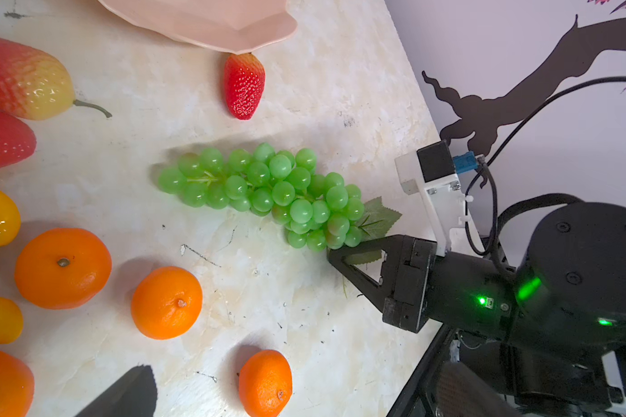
Q1. width of the tangerine located at (x=166, y=303)?
A1. ~4cm

Q2. I'm trying to tell which is farther from the camera, the tangerine located at (x=166, y=303) or the strawberry located at (x=243, y=85).
A2. The strawberry

Q3. Please determine how far apart the tangerine located at (x=166, y=303) and the strawberry located at (x=243, y=85) are.
A3. ~18cm

